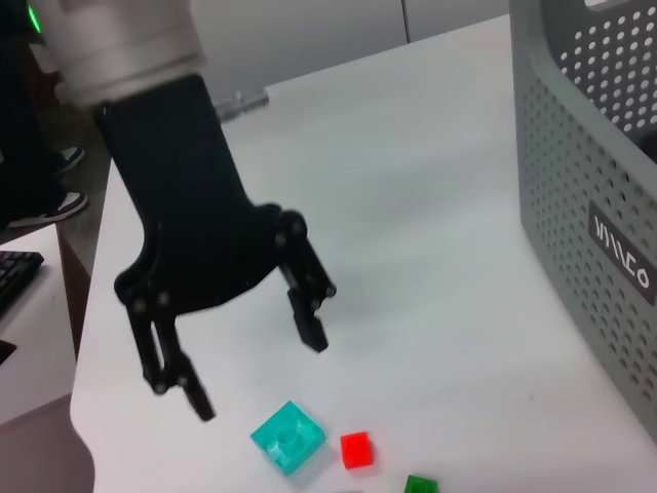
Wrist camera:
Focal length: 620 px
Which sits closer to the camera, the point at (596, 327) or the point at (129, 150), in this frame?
point at (129, 150)
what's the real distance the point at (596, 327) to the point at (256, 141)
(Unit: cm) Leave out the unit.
38.8
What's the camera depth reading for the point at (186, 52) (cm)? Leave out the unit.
25.6
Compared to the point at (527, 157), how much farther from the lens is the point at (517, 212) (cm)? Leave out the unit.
7.9
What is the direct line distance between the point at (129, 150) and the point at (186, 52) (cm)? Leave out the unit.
4.6
